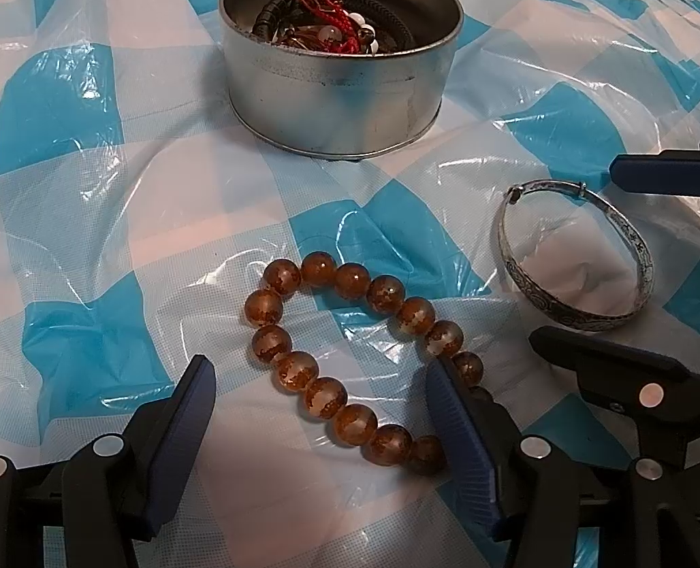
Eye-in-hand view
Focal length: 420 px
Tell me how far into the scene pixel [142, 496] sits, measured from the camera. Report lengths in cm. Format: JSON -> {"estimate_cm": 6.5}
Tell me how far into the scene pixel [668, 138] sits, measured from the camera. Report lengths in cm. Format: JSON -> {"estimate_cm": 16.3}
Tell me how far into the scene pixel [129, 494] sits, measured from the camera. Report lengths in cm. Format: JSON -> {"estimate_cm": 6.4}
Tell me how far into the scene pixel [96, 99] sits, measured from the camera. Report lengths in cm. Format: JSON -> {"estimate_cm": 13.3}
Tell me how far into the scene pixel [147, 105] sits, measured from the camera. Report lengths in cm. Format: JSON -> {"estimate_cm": 14.5}
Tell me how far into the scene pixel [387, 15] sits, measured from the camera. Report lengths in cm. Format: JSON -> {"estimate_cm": 17.1}
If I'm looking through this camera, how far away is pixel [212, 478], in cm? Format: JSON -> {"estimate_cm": 9.5}
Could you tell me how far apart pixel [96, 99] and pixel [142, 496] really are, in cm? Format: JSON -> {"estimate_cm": 14.6}
